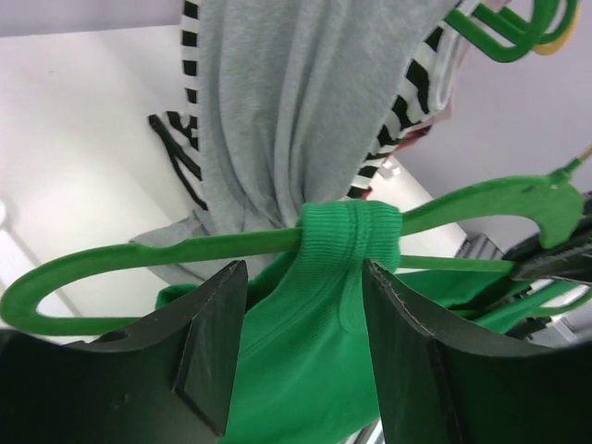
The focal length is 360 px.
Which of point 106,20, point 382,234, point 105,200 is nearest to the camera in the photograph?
point 382,234

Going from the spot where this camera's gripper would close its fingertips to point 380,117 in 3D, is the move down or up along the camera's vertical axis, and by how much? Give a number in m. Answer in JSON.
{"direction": "up", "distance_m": 0.121}

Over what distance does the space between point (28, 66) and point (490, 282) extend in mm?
623

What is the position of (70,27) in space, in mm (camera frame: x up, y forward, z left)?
(309, 565, 364)

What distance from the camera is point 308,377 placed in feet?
0.794

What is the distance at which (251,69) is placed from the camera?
383 mm

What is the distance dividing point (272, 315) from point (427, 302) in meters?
0.088

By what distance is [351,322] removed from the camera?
19.0cm

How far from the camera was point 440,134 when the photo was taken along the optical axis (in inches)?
30.63

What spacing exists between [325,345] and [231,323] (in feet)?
0.335

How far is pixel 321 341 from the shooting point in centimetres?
19.7

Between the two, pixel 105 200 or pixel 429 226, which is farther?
pixel 105 200

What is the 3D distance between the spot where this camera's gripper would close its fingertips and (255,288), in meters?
0.034

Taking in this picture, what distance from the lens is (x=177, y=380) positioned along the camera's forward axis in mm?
71

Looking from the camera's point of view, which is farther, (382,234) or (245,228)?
(245,228)

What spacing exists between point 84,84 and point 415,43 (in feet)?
1.552

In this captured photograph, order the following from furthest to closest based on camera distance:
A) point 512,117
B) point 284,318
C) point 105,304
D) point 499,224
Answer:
point 499,224 > point 512,117 > point 105,304 > point 284,318

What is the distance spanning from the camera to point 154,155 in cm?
52.0

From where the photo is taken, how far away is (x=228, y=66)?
370 mm

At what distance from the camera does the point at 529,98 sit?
654 mm

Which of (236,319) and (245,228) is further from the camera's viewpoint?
(245,228)

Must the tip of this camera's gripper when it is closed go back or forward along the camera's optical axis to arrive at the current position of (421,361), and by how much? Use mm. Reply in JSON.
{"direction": "back", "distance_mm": 77}

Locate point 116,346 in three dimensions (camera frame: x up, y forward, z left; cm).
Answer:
(-2.2, 6.2, 3.2)

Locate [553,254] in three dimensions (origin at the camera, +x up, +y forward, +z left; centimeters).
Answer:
(-1.9, 20.5, -14.5)

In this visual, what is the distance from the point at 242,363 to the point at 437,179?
2.415 ft

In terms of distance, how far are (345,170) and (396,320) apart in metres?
0.316

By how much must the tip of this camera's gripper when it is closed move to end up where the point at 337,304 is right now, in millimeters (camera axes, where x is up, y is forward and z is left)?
(-20, 23, -16)
